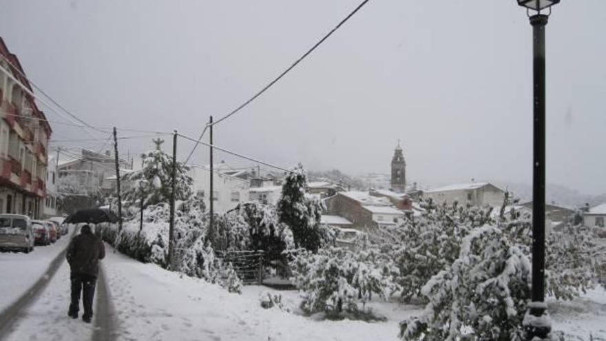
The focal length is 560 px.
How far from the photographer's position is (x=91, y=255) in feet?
29.2

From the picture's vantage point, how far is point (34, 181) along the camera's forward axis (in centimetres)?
4462

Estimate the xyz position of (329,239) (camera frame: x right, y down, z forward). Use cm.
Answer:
(141, 366, 2986)

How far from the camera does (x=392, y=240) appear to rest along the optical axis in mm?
22312

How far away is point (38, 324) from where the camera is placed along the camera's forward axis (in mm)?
8586

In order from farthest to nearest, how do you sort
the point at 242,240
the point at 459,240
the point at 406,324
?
the point at 242,240, the point at 459,240, the point at 406,324

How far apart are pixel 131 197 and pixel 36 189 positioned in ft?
54.1

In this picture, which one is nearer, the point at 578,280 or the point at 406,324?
the point at 406,324

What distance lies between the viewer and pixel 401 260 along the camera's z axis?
2002cm

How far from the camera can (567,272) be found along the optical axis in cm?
1972

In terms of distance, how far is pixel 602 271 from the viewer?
1119 inches

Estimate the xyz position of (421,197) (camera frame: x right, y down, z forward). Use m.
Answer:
(4.37, 0.99, 20.78)

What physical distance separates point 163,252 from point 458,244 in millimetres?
15147

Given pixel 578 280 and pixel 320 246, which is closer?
pixel 578 280

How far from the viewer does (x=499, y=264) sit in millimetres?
6477

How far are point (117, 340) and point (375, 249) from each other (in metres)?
13.0

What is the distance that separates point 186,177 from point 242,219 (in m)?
10.2

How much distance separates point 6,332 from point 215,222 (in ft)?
70.4

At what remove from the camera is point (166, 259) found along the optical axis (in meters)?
23.7

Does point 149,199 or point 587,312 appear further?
point 149,199

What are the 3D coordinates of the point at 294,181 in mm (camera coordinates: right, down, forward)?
(-461, 590, 30062)

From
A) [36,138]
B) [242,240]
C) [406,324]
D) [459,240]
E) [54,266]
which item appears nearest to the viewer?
[406,324]

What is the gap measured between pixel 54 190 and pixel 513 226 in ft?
231
